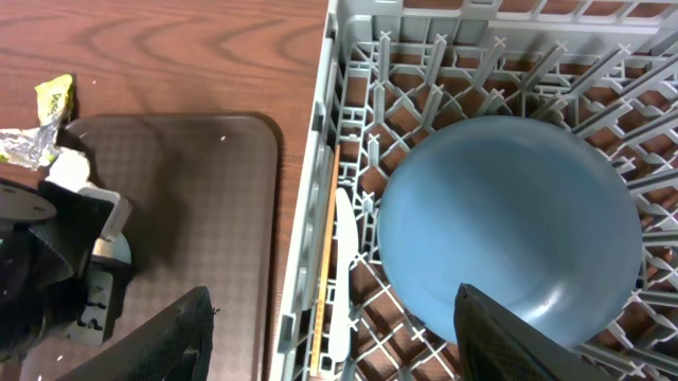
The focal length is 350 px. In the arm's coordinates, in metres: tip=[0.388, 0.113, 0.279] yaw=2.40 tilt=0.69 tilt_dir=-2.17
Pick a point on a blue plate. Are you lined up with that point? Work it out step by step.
Blue plate: at (510, 216)
Going straight down, the gripper lands at: (366, 287)
Gap right in the picture ≈ 0.104 m
Gap up in the picture ≈ 0.052 m
Picture right, in the arm's axes = (cos(yaw), sin(yaw)) = (cos(2.40), sin(2.40)) = (-0.737, 0.675)
Picture up, in the arm's axes = (-sin(yaw), cos(yaw)) = (-0.675, -0.737)
Move = gap right × picture right + gap up × picture up = 0.104 × (-0.737, 0.675) + 0.052 × (-0.675, -0.737) = (-0.112, 0.032) m
Goal = tip + move = (0.388, 0.113) + (-0.112, 0.032) = (0.276, 0.145) m
Distance to move = √((-0.112)² + 0.032²) = 0.116 m
Lined up (within 0.02 m)? 0.116 ≥ 0.02, so no
